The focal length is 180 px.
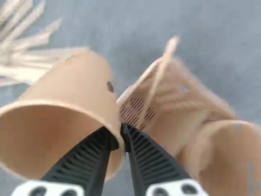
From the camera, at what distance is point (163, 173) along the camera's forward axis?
8.7cm

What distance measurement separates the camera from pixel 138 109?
12.84 inches

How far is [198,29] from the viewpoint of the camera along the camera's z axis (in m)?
0.361

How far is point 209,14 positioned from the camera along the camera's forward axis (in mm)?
368

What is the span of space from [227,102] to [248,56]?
107mm

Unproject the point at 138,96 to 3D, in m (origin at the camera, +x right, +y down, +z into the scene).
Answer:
(0.017, -0.001, 0.325)

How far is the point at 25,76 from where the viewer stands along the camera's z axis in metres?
0.311

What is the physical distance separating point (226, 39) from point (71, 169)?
1.269 feet

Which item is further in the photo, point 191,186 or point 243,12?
point 243,12

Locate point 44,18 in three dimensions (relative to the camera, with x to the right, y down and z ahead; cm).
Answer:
(-14.6, -13.6, 32.4)

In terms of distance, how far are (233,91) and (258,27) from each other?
0.491ft

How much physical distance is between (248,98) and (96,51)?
0.997ft

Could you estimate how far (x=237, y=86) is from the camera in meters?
0.361

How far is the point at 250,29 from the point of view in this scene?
0.380m

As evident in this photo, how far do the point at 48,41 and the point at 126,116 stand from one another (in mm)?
188

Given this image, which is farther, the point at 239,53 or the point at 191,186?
the point at 239,53

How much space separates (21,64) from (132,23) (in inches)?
8.17

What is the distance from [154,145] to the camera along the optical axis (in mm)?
108

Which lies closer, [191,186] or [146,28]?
[191,186]

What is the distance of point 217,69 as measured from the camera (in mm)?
358

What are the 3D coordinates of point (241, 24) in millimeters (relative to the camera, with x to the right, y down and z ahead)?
(230, -148, 378)
